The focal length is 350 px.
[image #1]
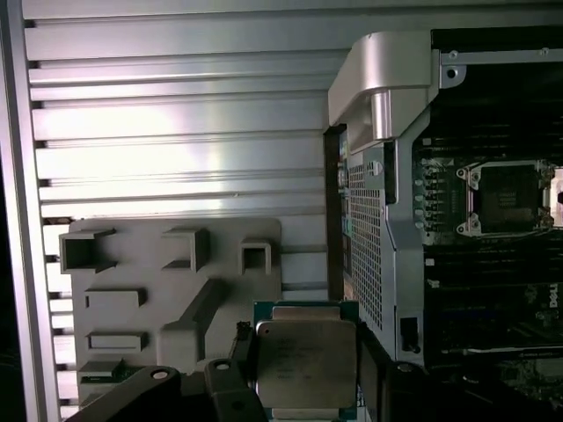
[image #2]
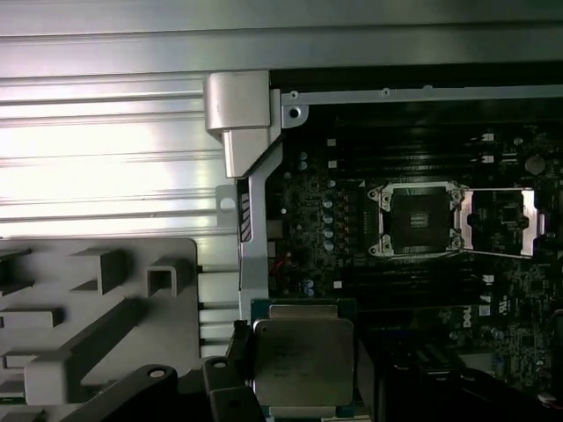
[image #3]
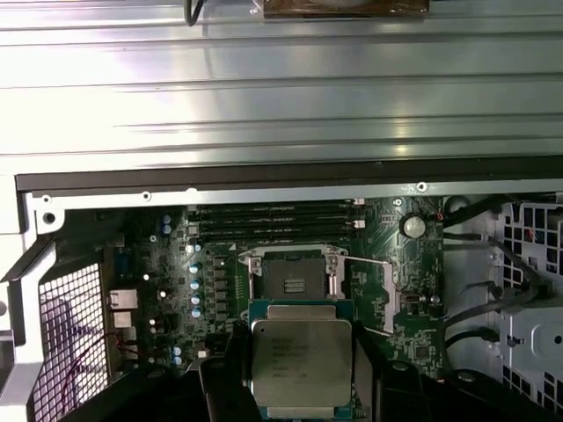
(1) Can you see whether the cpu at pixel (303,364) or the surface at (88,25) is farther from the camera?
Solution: The surface at (88,25).
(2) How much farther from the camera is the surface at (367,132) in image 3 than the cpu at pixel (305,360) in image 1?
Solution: 19.5 centimetres.
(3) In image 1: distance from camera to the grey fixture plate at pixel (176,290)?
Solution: 35.9 centimetres.
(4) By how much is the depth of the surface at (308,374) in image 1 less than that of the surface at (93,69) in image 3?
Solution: 18.6 centimetres.
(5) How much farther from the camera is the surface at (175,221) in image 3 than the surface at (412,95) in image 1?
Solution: 13.2 centimetres.
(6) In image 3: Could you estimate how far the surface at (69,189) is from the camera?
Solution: 17.1 centimetres.
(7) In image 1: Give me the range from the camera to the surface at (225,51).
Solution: 34.7 centimetres.
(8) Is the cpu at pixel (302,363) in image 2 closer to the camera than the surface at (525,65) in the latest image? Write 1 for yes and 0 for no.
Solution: 1
